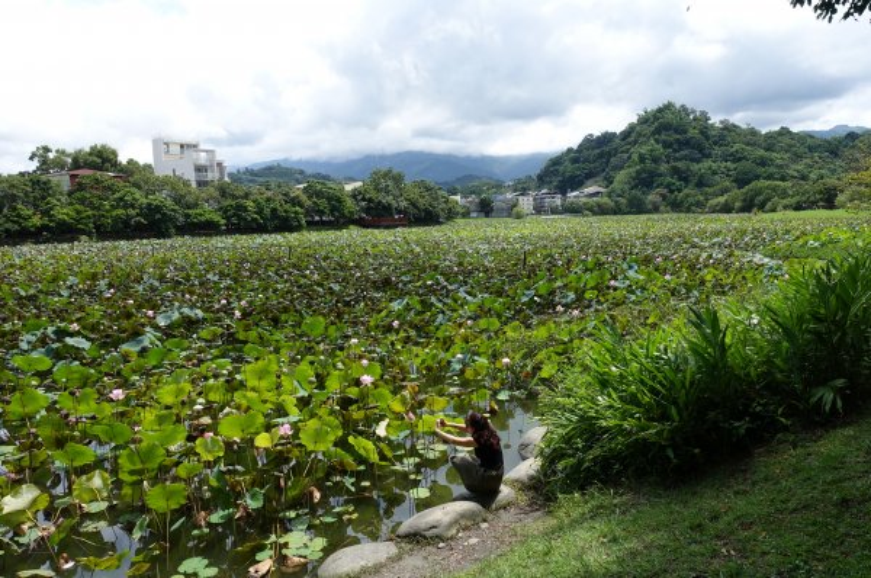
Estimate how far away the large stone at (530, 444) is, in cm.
535.4
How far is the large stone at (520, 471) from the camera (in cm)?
453.5
